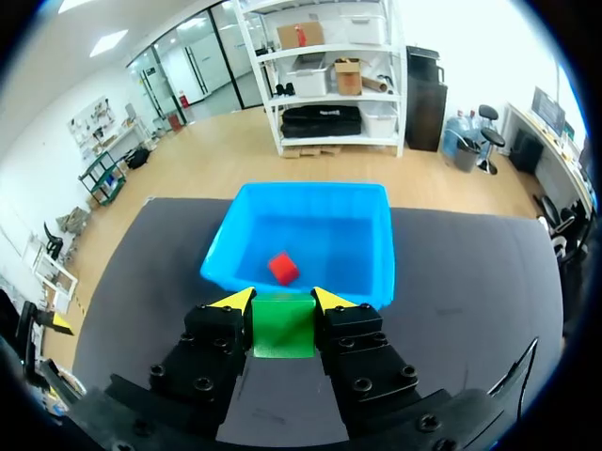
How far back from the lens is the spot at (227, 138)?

2.39 m.

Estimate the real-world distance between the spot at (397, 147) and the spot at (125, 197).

3.50 m.

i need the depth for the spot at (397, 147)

1.55 m.

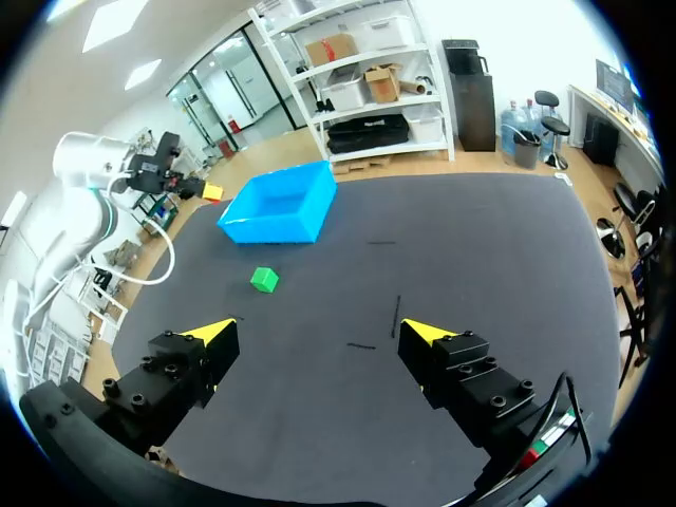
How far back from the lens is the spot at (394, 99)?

1.28 m.

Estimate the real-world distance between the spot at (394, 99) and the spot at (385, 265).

1.49 m.

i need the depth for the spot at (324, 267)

0.36 m.

